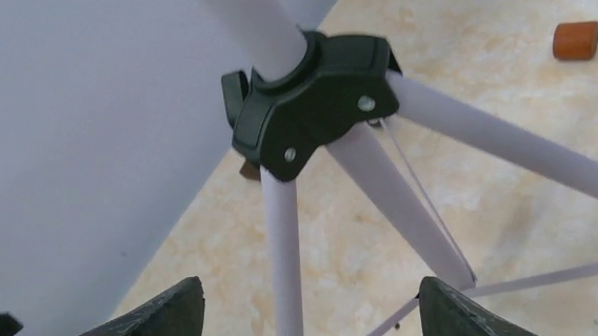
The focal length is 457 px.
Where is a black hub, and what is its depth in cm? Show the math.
Location: (313, 101)
Endpoints: (232, 142), (391, 52)
Size in pixels = √((391 - 232)² + (142 - 52)²) = 183 px
Physical size ≈ 6.1 cm
Depth = focal length · physical size / size in pixels = 457 · 6.1 / 183 = 15.2 cm
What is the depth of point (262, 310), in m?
0.446
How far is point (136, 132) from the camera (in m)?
0.562
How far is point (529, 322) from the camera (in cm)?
32.0
